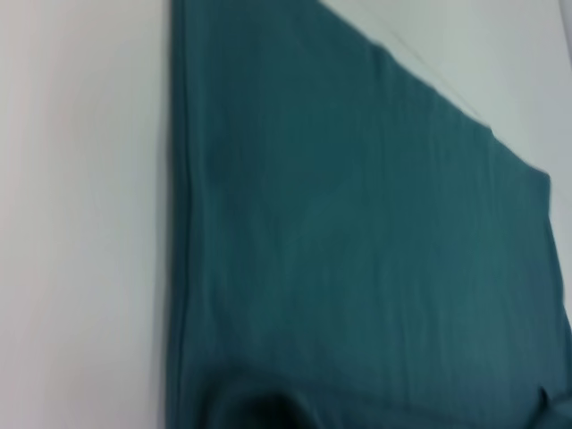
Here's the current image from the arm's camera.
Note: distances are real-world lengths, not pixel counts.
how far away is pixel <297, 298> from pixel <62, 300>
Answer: 12.4 centimetres
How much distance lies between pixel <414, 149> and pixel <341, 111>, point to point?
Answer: 9.7 centimetres
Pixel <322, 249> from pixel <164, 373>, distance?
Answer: 12.2 centimetres
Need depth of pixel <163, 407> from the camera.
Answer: 21.7 centimetres
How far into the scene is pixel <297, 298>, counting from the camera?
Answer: 28.4 centimetres
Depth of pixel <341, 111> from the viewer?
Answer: 36.5 centimetres
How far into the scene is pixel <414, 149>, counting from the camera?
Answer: 43.4 centimetres
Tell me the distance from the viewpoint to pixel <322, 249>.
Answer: 31.0 centimetres
